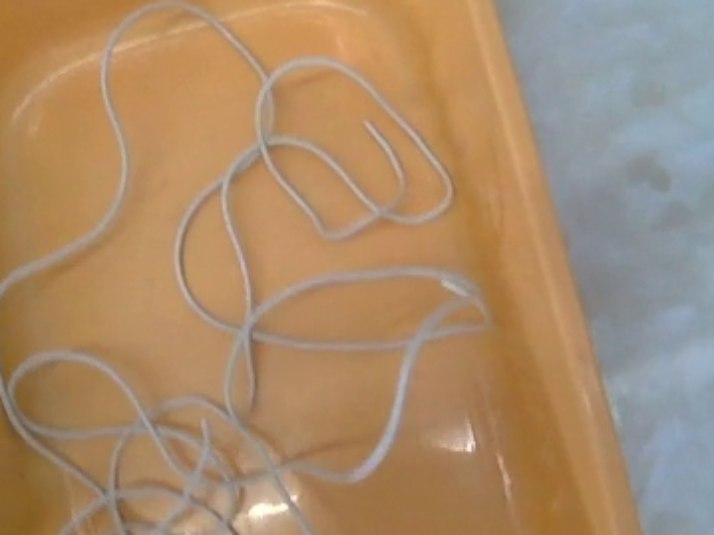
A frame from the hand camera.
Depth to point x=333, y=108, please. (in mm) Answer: About 241 mm.
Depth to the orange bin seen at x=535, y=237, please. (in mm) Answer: About 168 mm.
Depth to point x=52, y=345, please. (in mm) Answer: About 235 mm.
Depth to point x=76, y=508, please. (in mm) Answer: About 225 mm.
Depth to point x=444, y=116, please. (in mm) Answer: About 226 mm.
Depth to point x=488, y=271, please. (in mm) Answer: About 218 mm.
